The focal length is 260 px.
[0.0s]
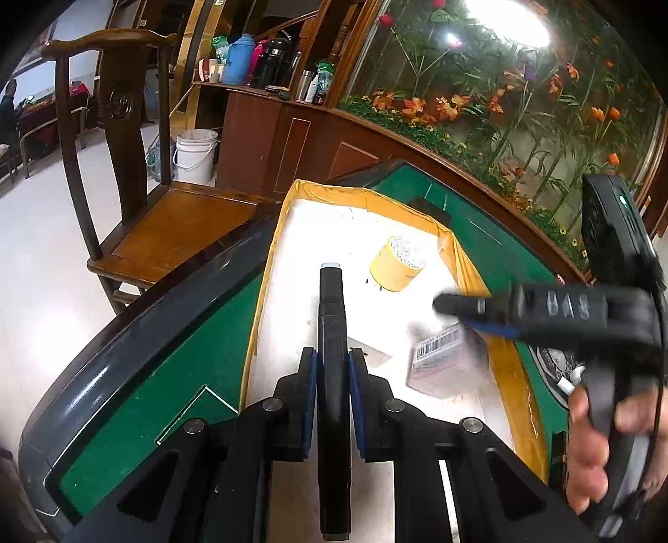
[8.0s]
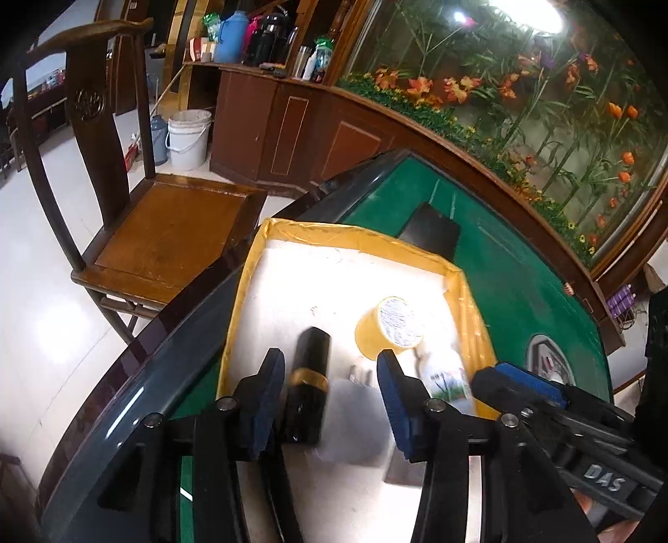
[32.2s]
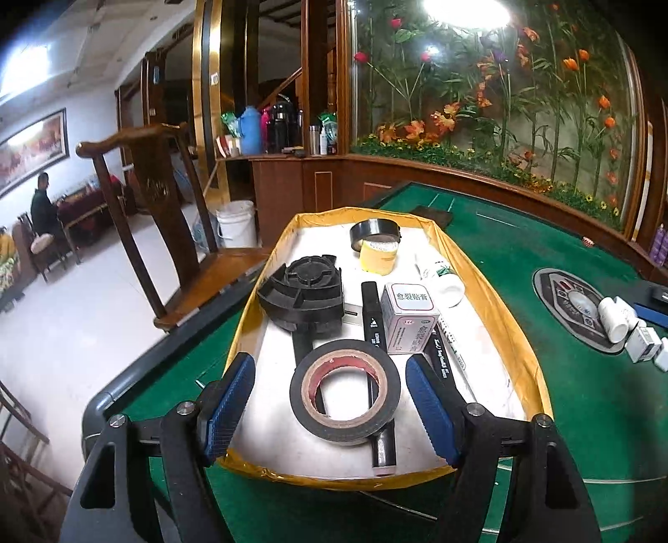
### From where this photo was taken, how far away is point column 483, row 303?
193 mm

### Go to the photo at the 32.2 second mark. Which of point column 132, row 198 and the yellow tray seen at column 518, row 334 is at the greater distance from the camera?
point column 132, row 198

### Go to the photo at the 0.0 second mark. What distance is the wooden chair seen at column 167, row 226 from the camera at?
543 mm

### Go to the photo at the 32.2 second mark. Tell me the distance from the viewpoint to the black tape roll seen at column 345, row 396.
158 mm

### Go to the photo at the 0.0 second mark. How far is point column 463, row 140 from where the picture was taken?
1006 mm

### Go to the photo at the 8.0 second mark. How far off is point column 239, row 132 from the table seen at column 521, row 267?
1436 mm

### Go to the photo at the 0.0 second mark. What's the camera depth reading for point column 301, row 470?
105 mm

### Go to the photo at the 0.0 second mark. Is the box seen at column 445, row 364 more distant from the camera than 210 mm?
nope

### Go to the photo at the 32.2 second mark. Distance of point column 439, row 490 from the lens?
103 mm

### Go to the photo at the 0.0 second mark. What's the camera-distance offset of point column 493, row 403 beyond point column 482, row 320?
41 mm

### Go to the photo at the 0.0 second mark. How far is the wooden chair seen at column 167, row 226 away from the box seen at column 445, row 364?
661 mm

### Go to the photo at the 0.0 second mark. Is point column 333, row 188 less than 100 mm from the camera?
nope

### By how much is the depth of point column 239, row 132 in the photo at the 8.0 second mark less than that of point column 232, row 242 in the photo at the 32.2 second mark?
665 mm

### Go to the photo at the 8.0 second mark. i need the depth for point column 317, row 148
1227 mm

